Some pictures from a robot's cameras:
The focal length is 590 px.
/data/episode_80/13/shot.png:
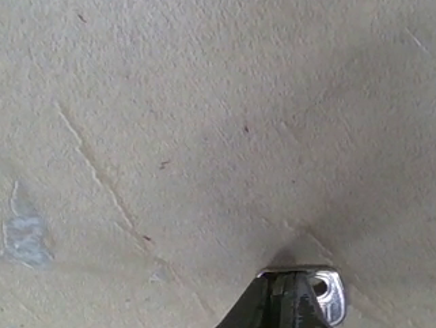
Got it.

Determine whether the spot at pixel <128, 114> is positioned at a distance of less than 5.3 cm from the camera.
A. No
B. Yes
A.
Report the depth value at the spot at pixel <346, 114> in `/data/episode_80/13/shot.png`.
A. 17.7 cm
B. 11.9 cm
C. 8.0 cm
B.
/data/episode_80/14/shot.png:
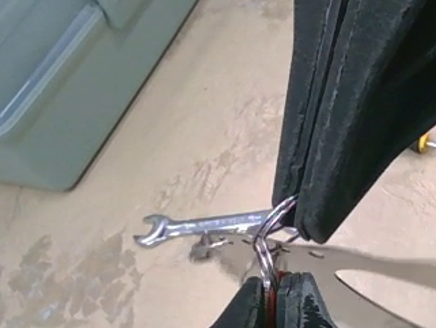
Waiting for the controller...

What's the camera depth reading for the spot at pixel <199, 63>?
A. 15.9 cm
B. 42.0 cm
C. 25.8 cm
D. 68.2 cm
D.
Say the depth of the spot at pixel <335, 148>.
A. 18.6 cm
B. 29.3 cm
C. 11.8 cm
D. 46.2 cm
C.
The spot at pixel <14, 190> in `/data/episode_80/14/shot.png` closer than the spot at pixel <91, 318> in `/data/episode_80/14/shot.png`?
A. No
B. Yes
A.
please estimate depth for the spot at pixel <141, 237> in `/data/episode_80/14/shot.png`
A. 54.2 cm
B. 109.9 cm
A.
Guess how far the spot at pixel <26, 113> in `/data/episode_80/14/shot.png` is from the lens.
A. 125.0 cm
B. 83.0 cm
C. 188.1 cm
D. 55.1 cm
D.
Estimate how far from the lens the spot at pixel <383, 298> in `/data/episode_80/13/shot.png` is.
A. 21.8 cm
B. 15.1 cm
B.
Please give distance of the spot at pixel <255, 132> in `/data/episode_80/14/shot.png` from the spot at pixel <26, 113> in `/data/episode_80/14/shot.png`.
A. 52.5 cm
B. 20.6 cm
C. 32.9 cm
B.
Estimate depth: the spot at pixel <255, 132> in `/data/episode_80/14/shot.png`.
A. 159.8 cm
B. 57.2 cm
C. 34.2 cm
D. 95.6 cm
B.
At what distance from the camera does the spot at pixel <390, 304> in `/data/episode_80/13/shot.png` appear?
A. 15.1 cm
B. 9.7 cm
A.
